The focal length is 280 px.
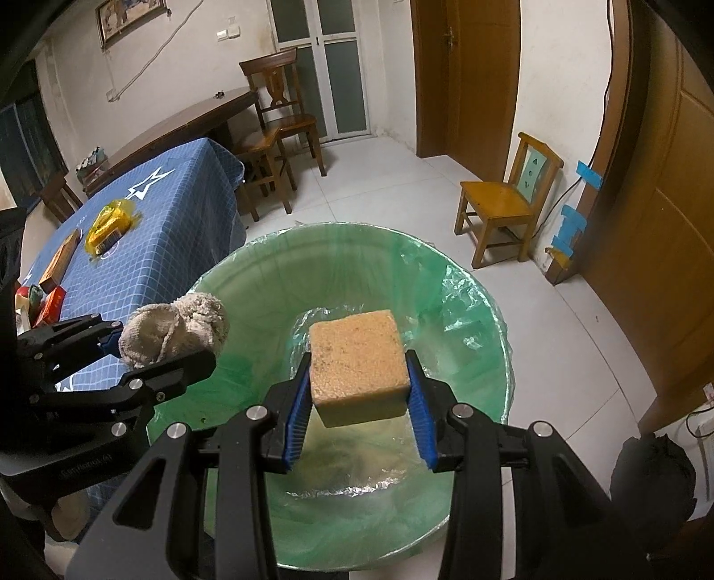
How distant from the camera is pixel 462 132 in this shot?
4.792ft

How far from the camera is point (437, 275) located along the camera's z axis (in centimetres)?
18.3

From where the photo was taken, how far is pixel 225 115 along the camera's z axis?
2.904ft

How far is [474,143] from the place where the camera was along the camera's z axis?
4.612 feet

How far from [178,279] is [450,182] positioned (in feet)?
5.288

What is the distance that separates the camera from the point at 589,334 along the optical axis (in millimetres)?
793

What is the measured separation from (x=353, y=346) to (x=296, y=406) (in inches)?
1.37

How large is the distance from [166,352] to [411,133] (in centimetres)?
210.6

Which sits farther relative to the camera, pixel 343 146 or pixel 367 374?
pixel 343 146

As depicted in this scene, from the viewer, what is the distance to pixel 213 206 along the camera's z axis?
428 millimetres

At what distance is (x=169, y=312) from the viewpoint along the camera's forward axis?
0.361 ft

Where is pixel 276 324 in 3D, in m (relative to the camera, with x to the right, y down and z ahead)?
(-0.078, 0.028, 0.248)

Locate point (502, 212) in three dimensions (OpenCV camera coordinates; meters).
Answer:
(0.524, -0.304, 0.879)

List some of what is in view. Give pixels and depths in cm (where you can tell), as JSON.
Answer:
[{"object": "rag", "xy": [176, 328], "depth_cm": 11.1}, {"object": "yellow wrapper", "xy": [107, 225]}, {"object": "brown box", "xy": [58, 261]}, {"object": "blue checked cloth", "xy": [147, 232], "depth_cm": 25.8}, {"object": "tan sponge block", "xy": [359, 364], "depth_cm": 10.3}, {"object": "small wooden chair", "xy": [504, 201], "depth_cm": 91.9}]

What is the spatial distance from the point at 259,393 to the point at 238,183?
0.566 meters

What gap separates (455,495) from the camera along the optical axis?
0.160 ft

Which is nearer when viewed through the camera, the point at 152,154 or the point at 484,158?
the point at 152,154

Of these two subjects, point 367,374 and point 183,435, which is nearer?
point 183,435
